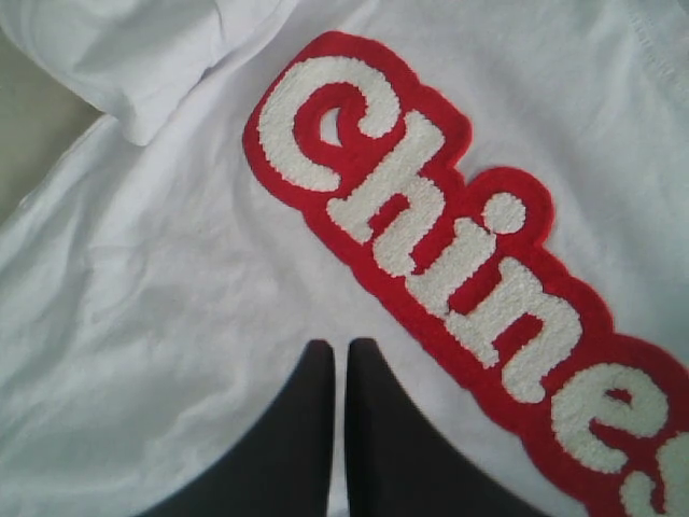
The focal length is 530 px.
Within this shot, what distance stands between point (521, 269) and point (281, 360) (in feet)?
0.385

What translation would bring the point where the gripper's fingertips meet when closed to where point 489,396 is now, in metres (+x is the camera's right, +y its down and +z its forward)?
(0.063, 0.037, 0.106)

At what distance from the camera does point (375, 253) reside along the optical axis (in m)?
0.246

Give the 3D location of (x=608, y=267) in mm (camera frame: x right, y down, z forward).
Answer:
(110, 13, 221)

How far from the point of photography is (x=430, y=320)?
23.6 cm

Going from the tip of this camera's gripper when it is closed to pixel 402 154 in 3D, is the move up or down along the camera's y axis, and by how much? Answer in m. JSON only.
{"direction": "up", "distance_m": 0.070}

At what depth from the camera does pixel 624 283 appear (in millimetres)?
218

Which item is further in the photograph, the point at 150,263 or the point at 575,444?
the point at 150,263

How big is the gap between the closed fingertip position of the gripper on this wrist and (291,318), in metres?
0.135

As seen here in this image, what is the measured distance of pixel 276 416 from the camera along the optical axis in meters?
0.083

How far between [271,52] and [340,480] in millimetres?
207

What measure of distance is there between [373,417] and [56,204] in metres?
0.271

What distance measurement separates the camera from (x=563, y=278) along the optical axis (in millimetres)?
225

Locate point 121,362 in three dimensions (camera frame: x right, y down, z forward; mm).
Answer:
(-113, 65, 273)

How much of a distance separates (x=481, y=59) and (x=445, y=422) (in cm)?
16.3

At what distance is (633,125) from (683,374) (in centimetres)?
10.2

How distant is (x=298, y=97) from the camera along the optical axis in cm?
26.3

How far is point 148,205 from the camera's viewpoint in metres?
0.276

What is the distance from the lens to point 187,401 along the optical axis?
26.2 centimetres

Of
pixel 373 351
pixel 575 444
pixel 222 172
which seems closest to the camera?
pixel 373 351

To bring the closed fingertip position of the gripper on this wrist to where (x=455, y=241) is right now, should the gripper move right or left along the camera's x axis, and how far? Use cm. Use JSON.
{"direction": "right", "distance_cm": 5.1}

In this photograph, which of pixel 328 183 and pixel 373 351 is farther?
pixel 328 183

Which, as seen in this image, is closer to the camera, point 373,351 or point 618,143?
point 373,351

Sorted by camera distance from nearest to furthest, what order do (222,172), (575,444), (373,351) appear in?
(373,351) < (575,444) < (222,172)

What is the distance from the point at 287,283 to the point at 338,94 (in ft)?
0.312

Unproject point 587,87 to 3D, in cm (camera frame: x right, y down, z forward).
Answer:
(10.5, -6.4, 23.1)

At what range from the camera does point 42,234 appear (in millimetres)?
296
